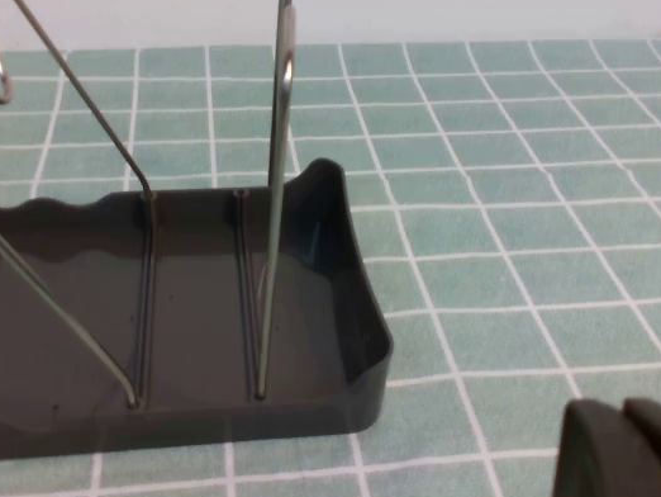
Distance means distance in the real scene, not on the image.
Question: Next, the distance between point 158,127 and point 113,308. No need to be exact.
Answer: Around 163 millimetres

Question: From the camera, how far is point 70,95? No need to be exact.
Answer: Around 502 millimetres

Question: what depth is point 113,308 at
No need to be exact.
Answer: Around 357 millimetres

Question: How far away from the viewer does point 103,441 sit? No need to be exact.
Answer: Around 295 millimetres

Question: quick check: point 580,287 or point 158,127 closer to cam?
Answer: Point 580,287

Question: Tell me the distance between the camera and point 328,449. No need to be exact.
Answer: Around 310 millimetres

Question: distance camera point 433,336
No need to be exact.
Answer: Around 364 millimetres

